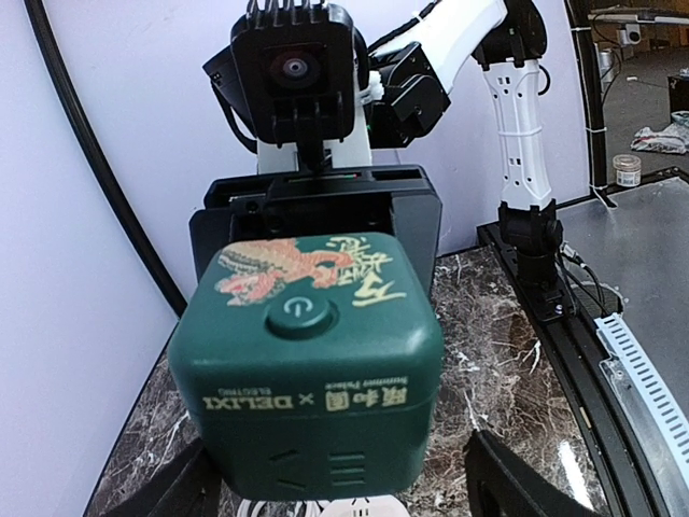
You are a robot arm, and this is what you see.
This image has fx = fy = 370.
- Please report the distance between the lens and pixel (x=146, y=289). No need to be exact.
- 79 cm
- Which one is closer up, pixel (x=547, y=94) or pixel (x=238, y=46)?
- pixel (x=238, y=46)
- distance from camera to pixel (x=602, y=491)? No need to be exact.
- 25 cm
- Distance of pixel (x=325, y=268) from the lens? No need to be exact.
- 9 cm
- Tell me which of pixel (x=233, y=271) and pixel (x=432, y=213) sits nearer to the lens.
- pixel (x=233, y=271)
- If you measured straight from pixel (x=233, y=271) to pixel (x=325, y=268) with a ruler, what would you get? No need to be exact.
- 2 cm
